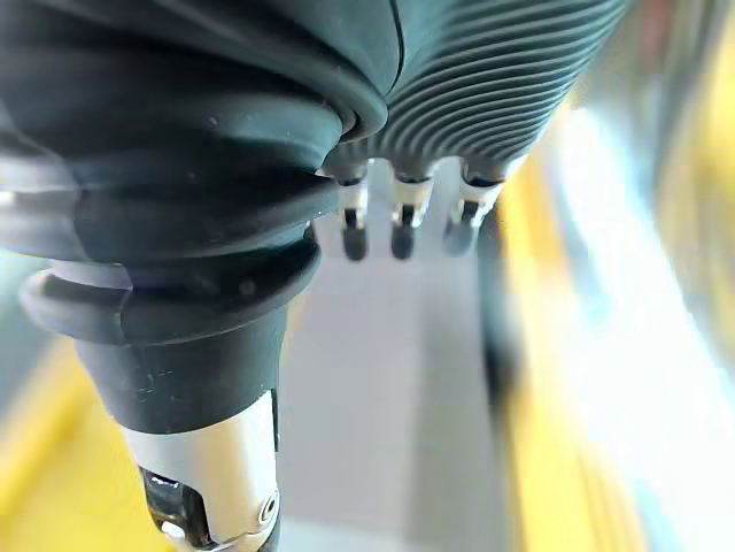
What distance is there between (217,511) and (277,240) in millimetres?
71

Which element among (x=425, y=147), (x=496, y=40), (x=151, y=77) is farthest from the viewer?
(x=425, y=147)

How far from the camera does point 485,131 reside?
0.089 meters

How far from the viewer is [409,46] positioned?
6.2cm

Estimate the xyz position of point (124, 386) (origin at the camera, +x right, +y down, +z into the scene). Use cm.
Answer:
(-4.7, 1.9, 6.9)

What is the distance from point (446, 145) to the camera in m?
0.095

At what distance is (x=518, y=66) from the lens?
0.070m

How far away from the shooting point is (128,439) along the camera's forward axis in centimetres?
7.7

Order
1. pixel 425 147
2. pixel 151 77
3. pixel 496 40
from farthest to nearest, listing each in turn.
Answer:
pixel 425 147
pixel 496 40
pixel 151 77

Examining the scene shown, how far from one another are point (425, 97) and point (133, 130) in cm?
5.9

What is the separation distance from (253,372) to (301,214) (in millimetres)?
39

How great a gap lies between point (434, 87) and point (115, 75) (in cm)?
5.9

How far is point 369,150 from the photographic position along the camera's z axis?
10.3 cm

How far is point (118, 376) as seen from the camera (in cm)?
6.8

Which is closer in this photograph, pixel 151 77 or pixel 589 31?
pixel 151 77

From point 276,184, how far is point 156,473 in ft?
0.235

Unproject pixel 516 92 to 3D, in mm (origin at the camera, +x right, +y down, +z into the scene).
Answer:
(35, -44, 77)

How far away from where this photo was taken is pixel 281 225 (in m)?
0.061

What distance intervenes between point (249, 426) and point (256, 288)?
1.59 inches

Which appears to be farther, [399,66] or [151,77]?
[399,66]

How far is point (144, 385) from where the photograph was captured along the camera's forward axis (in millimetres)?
69

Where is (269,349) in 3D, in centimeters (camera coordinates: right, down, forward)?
(-2.1, 1.4, 8.2)

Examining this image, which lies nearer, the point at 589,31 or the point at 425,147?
the point at 589,31
